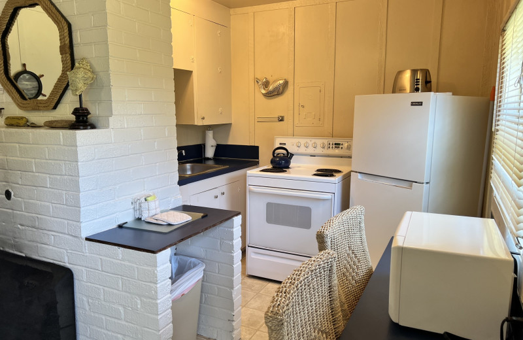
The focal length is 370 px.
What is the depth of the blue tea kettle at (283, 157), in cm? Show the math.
Edge pixels: (271, 157), (292, 157)
Real span ≈ 18.9 cm
Span in pixels = 292 − 271 = 21 px
Depth = focal length × real span / span in pixels = 370 × 18.9 / 21 = 333.0 cm
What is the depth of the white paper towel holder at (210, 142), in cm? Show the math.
Edge pixels: (210, 127), (208, 158)
Real span ≈ 33.7 cm
Span in pixels = √((210 − 208)² + (158 − 127)²) = 31 px
Depth = focal length × real span / span in pixels = 370 × 33.7 / 31 = 402.2 cm
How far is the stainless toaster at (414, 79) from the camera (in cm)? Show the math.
Edge pixels: (393, 82), (431, 80)
Real span ≈ 28.3 cm
Span in pixels = √((431 − 393)² + (82 − 80)²) = 38 px
Depth = focal length × real span / span in pixels = 370 × 28.3 / 38 = 275.6 cm
